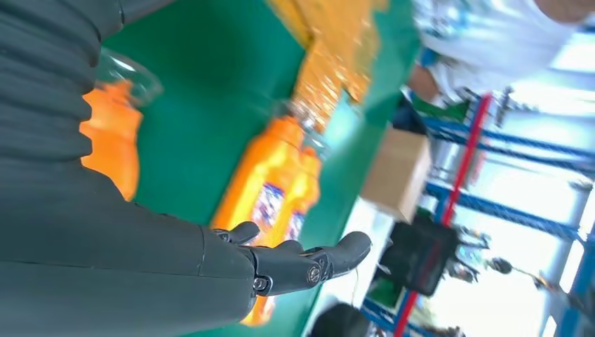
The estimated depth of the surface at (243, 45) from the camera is 14in.
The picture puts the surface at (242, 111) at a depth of 15in.
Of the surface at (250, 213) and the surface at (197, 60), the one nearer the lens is the surface at (197, 60).
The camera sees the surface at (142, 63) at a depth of 11in.
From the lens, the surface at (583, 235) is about 82in away.
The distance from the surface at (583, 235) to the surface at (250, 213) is 106in.
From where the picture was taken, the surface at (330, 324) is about 35in away.
